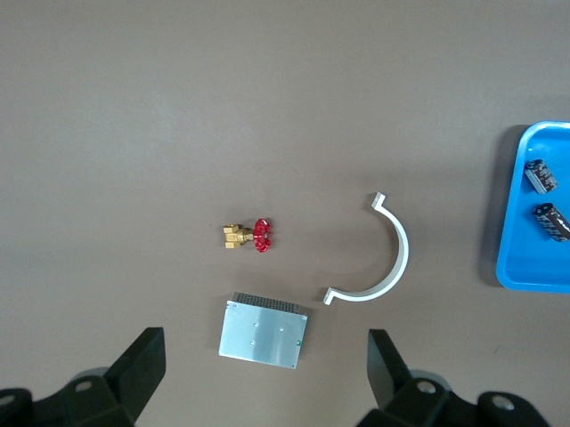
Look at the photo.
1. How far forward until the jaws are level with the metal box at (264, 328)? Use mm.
378 mm
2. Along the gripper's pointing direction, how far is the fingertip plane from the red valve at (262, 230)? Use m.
0.360 m
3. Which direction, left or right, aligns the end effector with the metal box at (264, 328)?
left
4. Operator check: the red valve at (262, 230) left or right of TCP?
left
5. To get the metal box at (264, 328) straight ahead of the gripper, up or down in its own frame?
down
